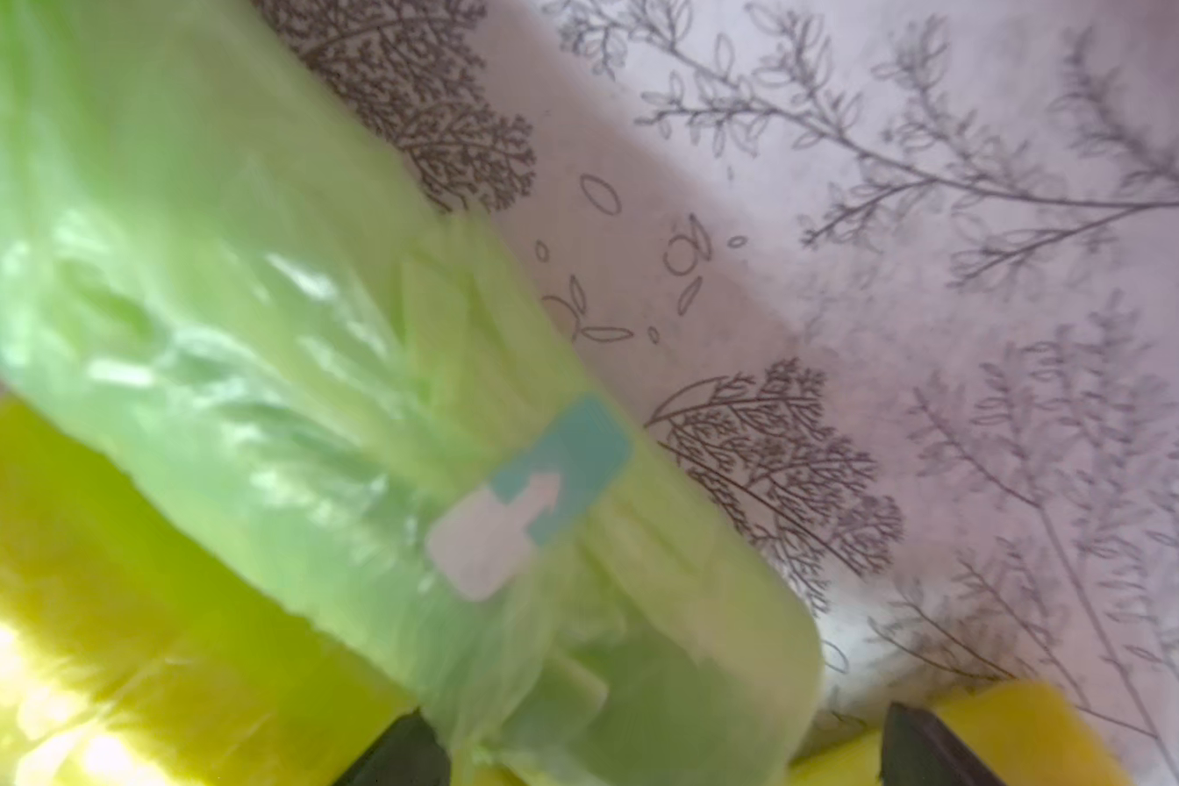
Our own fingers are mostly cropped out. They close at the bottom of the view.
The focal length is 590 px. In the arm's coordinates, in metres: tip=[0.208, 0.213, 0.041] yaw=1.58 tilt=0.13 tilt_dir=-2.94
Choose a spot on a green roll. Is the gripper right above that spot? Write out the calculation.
Green roll: pixel (100, 175)
Going straight down, the gripper lands at: (666, 609)
Offset right in the image ≈ -0.062 m
Offset up in the image ≈ 0.081 m
Image right, in the arm's axes = (cos(yaw), sin(yaw)) = (cos(1.58), sin(1.58)) = (-0.009, 1.000)
Image up, in the arm's axes = (-sin(yaw), cos(yaw)) = (-1.000, -0.009)
Move = offset right × image right + offset up × image up = -0.062 × (-0.009, 1.000) + 0.081 × (-1.000, -0.009) = (-0.080, -0.063) m
Target = tip + move = (0.208, 0.213) + (-0.080, -0.063) = (0.128, 0.150) m
Length of the move = √((-0.080)² + (-0.063)²) = 0.102 m
Lined up (within 0.02 m)? 0.102 ≥ 0.02, so no
